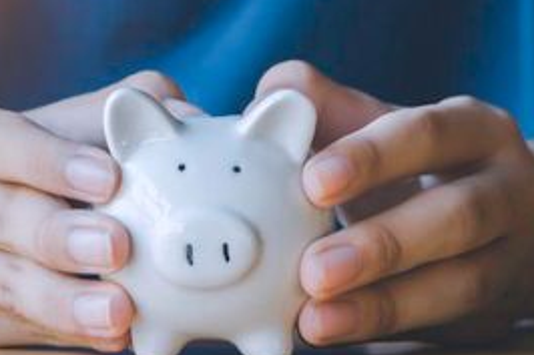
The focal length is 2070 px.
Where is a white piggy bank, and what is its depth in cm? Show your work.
Location: (213, 221)
Edge pixels: (205, 117), (221, 337)
Apparent size = √((221 − 205)² + (337 − 117)²) = 221 px
Physical size ≈ 5.8 cm
Depth = focal length × physical size / apparent size = 2070 × 5.8 / 221 = 54.3 cm
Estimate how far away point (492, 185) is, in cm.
57.5
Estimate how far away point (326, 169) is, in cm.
53.9
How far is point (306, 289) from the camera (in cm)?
54.1
